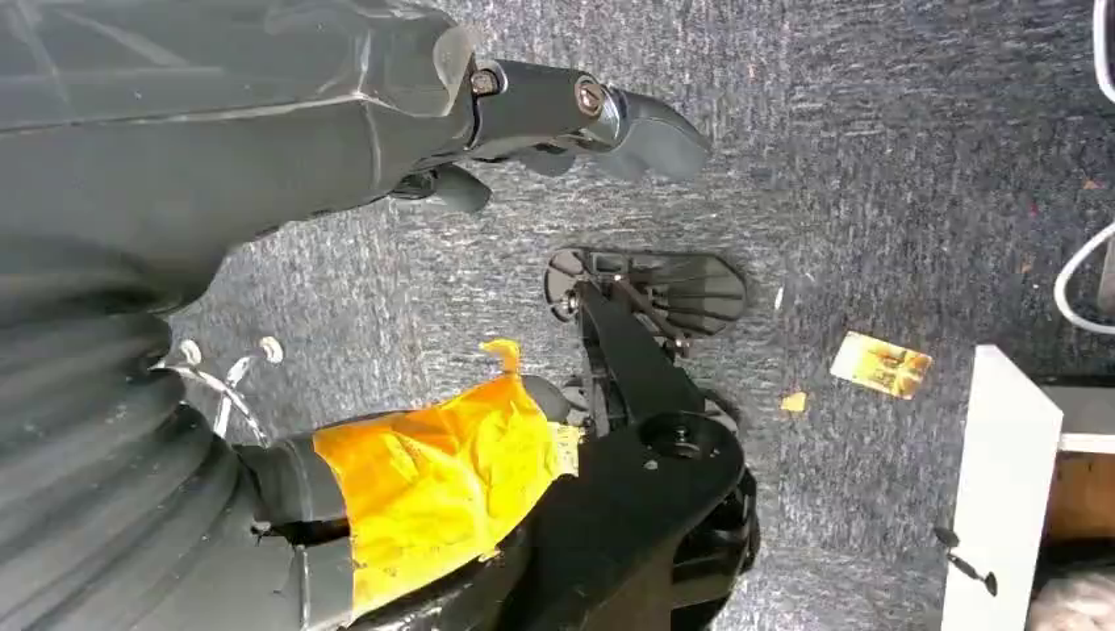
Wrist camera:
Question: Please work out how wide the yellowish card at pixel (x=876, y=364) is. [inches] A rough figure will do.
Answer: 2

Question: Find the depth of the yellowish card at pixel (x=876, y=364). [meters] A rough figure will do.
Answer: 0.61

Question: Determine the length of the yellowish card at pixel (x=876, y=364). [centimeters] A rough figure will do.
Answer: 9

